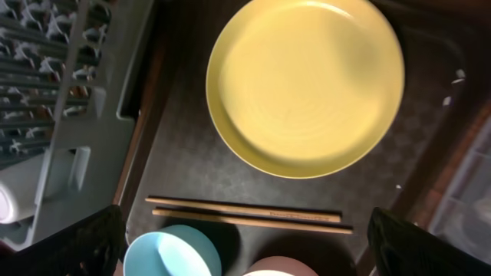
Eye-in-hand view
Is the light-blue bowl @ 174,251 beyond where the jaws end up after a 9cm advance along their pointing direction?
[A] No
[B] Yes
B

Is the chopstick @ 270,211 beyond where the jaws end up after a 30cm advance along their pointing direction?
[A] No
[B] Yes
A

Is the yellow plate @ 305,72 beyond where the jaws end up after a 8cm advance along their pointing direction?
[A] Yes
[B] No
A

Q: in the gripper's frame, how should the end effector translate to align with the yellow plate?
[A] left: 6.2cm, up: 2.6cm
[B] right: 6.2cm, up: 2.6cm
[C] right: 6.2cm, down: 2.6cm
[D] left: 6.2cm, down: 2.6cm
B

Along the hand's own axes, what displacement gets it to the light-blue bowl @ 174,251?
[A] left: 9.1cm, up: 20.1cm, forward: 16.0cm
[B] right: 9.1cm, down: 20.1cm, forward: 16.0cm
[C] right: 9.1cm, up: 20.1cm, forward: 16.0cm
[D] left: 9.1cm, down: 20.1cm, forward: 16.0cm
D

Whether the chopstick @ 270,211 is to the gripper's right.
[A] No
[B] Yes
B

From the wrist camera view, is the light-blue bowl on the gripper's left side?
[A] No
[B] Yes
B

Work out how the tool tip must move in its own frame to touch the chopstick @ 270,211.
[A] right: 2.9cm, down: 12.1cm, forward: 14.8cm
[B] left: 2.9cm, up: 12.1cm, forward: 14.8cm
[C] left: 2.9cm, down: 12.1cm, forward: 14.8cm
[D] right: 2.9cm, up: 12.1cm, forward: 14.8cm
A

